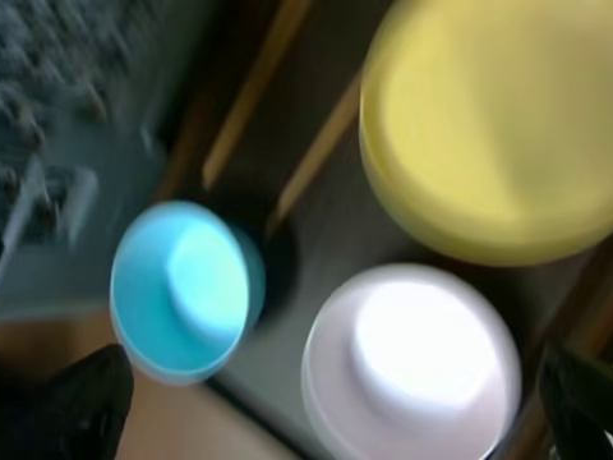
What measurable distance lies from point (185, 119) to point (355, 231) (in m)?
0.177

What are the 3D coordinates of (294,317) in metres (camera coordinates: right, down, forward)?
(-0.009, 0.066, 0.312)

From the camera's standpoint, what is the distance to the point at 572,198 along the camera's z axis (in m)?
0.241

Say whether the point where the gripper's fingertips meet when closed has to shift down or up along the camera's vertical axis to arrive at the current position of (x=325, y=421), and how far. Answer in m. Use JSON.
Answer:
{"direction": "down", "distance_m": 0.082}

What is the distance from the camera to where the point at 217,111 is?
0.343m

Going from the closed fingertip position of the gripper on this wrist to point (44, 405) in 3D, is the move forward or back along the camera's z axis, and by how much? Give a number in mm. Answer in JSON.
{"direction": "back", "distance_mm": 22}

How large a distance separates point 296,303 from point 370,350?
65 millimetres

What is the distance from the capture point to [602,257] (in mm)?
237

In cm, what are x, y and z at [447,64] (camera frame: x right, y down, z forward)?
(9.5, -11.1, 27.3)

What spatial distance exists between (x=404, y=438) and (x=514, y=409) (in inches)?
2.95

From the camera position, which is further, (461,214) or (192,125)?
(192,125)

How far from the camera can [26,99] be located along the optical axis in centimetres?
40.9

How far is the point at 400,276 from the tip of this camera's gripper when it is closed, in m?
0.155

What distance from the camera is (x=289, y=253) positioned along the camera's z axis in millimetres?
315

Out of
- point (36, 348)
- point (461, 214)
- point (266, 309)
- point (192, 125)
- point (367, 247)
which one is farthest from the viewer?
point (36, 348)

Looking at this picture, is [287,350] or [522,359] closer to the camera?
[522,359]

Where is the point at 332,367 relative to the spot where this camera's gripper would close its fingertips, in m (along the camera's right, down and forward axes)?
(0.013, 0.055, 0.173)

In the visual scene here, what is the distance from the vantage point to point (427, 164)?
10.88 inches

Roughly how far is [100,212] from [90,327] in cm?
12.5

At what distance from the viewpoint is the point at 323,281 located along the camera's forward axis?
0.304m

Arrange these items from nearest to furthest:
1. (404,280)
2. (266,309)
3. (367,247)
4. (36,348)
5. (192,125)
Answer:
(404,280), (367,247), (266,309), (192,125), (36,348)

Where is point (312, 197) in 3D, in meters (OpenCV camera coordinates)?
(0.005, -0.024, 0.310)

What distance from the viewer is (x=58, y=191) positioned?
299 millimetres

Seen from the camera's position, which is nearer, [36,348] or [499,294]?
[499,294]

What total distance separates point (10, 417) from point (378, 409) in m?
0.245

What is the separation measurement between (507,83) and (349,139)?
11.0 centimetres

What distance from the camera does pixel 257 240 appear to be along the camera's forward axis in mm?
325
